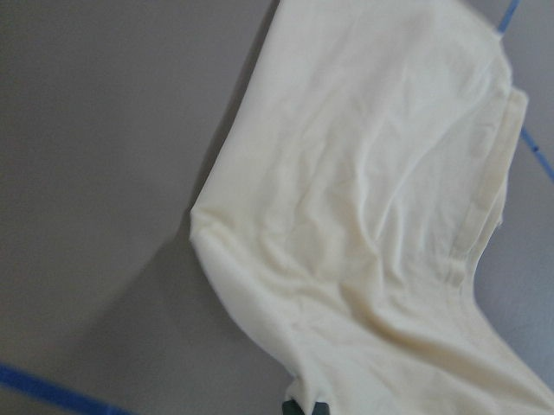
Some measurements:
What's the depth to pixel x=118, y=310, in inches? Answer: 9.2in
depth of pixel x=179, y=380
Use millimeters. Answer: 256mm
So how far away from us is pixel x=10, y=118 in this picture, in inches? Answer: 8.1in
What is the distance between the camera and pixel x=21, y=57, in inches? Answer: 8.1in
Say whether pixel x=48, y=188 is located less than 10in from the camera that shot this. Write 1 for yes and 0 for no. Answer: 1
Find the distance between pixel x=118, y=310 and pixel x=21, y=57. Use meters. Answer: 0.145m
